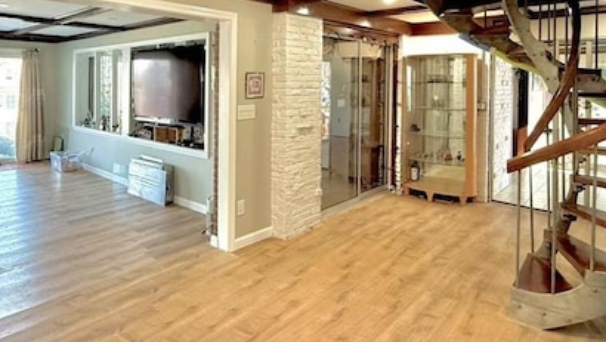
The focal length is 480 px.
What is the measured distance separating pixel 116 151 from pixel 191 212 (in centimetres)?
245

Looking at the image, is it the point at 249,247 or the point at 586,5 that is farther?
the point at 586,5

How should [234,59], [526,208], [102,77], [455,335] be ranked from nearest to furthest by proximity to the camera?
[455,335]
[234,59]
[526,208]
[102,77]

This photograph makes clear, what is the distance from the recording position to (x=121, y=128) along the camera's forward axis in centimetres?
729

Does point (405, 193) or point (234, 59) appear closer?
point (234, 59)

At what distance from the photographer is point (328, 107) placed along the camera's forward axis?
19.9 feet

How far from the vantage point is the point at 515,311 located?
3.24 meters

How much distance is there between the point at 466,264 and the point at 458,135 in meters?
2.95

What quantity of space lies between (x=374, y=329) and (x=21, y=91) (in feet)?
27.4

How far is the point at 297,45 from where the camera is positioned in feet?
16.0

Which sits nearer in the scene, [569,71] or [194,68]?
[569,71]

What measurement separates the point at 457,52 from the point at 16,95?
25.3ft

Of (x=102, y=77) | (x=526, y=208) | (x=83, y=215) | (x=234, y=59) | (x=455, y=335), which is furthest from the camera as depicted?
(x=102, y=77)

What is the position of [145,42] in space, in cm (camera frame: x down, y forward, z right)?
(-183, 661, -225)

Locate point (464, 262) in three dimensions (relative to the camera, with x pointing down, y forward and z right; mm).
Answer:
(805, 4371, 1392)

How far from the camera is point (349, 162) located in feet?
21.4

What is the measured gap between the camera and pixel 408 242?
4.91 meters

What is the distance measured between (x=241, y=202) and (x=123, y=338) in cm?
200

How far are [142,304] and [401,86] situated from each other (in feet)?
16.6

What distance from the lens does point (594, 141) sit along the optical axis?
2719mm

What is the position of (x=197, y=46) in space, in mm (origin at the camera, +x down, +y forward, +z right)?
(-1548, 5884, -1331)

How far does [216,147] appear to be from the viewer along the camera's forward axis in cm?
445

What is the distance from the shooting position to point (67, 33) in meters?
7.89
